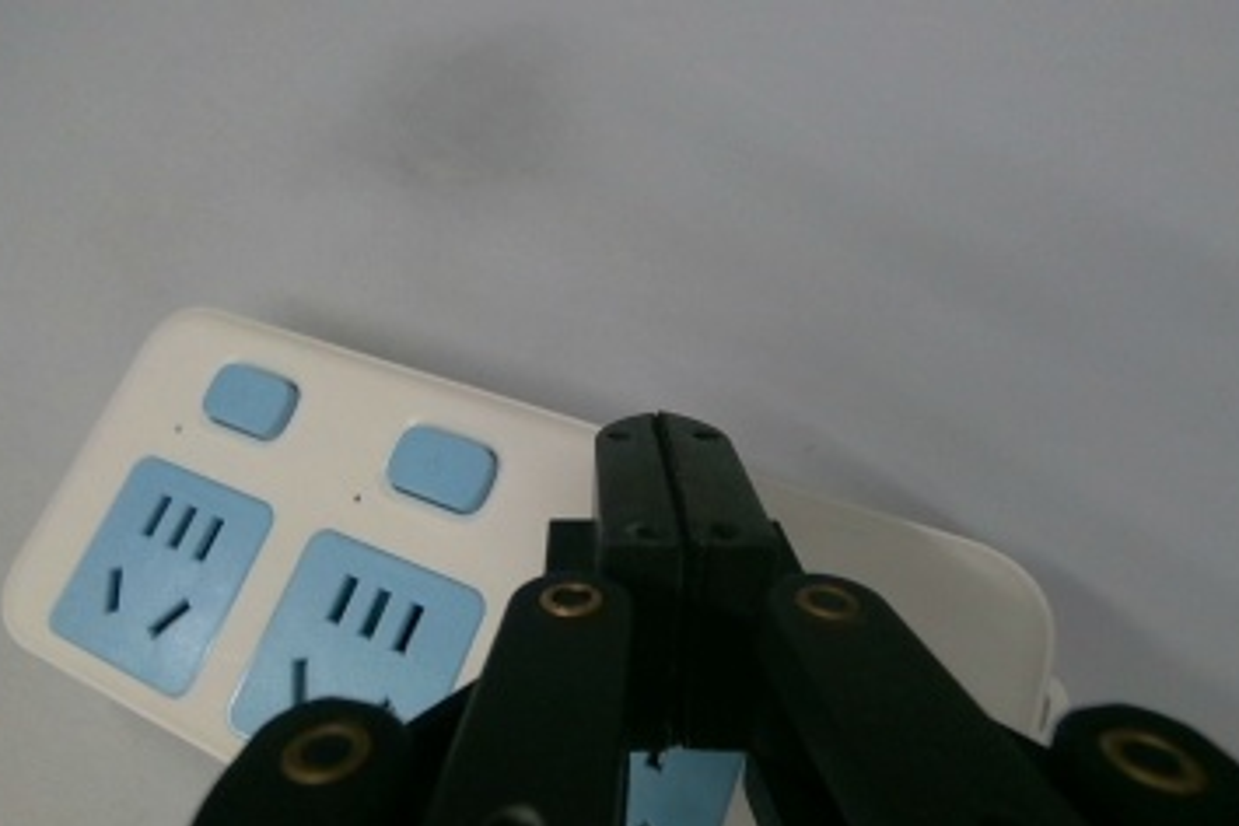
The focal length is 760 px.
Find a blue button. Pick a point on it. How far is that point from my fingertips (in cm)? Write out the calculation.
Where the fingertips would meet: at (636, 464), depth: about 11.2 cm
Blue button: at (442, 467), depth: about 12.6 cm
Forward = object depth - fingertip depth = 12.6 - 11.2 = 1.4 cm
Right of the fingertips: about -3.1 cm
Down from the fingertips: about 0.1 cm
Total distance = sqrt(forward^2 + right^2 + down^2) = sqrt(1.4^2 + (-3.1)^2 + 0.1^2) = 3.4 cm
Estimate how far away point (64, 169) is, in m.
0.224
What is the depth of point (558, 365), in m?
0.161
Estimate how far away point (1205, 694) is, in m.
0.114
